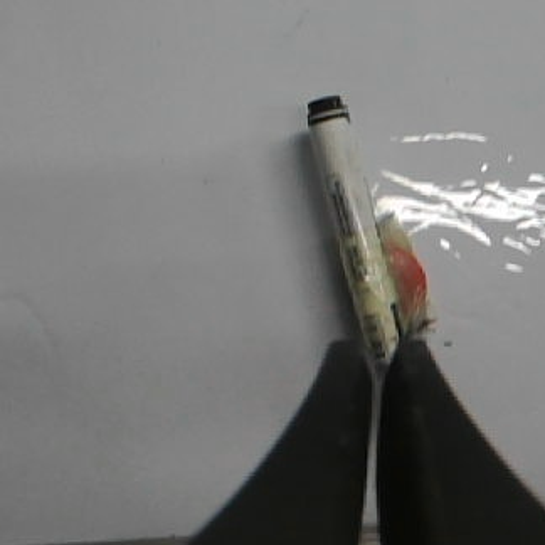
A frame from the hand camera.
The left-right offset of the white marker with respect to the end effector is 0.9 cm left.
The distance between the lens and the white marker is 29.5 cm.
